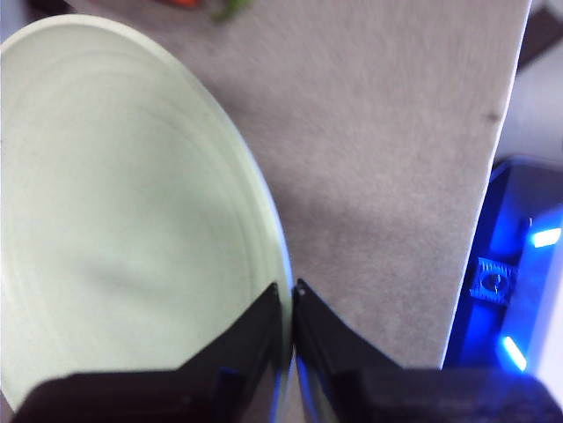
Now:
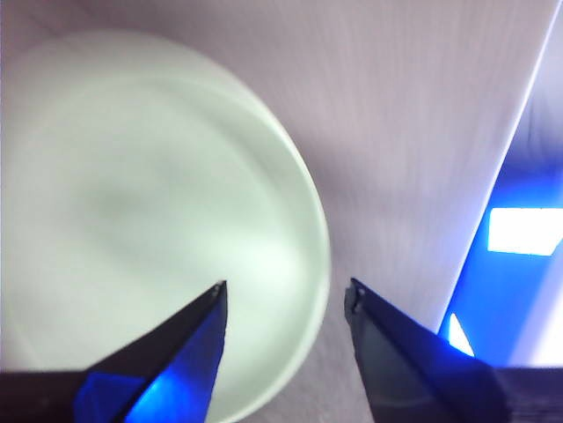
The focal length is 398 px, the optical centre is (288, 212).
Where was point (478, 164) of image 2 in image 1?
[475, 154]
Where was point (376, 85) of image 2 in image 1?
[392, 103]
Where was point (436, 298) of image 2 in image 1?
[455, 261]
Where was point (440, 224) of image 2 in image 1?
[451, 201]
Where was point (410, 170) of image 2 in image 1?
[423, 163]
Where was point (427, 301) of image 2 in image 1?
[447, 265]
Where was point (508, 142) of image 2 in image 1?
[497, 136]
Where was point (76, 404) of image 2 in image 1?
on the gripper
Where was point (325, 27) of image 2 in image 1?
[352, 68]
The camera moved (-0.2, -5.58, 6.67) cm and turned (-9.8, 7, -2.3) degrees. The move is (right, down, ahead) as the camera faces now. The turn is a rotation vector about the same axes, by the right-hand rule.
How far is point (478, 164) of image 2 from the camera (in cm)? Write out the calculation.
Match in image 1: (475, 154)
Lens distortion: small
With the camera's turn undone = (475, 154) rotated by (9.8, -7, 2.3) degrees = (428, 93)
Shift in y = 93 - 164 = -71 px
Pixels from centre = 93 - 212 = -119 px
Depth = (focal length × move down - pixels from centre × move ahead) / shift = (398 × (-5.58) - (-119) × 6.67) / (-71) = (-2220.84 - (-793.73)) / (-71) = -1427.11 / (-71) = 20.1 cm
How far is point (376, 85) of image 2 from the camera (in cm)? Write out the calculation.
Match in image 1: (392, 103)
Lens distortion: small
With the camera's turn undone = (392, 103) rotated by (9.8, -7, 2.3) degrees = (352, 33)
Shift in y = 33 - 85 = -52 px
Pixels from centre = 33 - 212 = -179 px
Depth = (focal length × move down - pixels from centre × move ahead) / shift = (398 × (-5.58) - (-179) × 6.67) / (-52) = (-2220.84 - (-1193.93)) / (-52) = -1026.91 / (-52) = 19.7 cm
